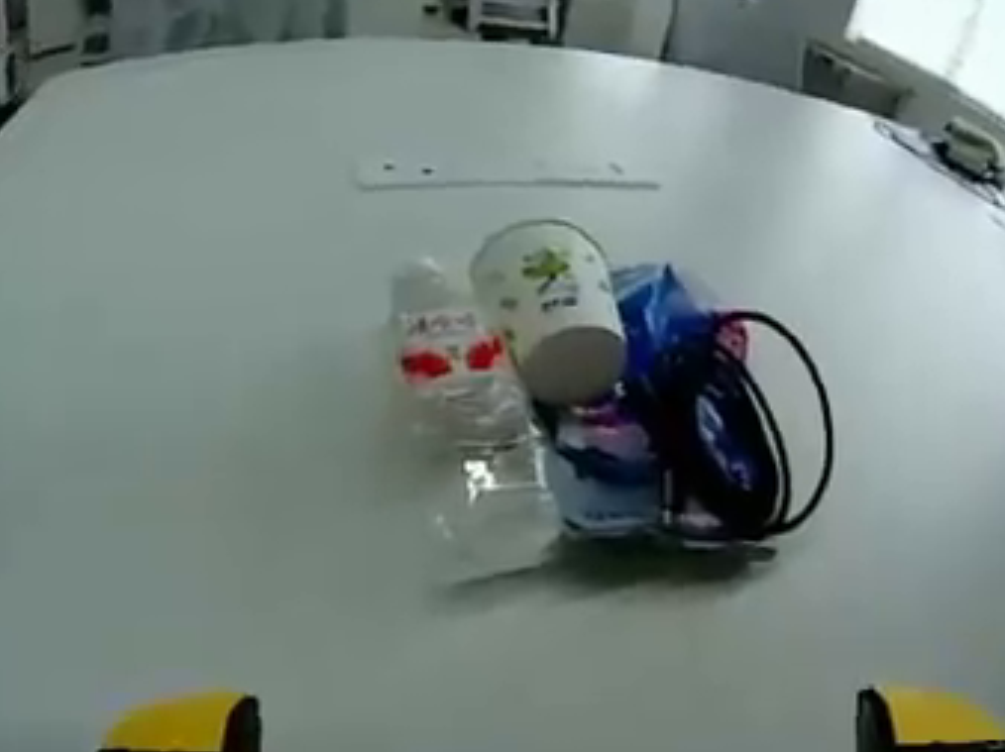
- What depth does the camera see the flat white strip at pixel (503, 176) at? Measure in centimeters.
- The depth is 53.1 cm.
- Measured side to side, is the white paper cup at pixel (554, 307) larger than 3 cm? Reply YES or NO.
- YES
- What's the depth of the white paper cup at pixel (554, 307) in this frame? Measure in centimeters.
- Around 27.9 cm.
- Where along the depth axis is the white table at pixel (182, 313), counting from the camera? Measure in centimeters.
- Roughly 32.6 cm from the viewpoint.
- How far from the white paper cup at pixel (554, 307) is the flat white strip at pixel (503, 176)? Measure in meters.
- Close to 0.306 m.
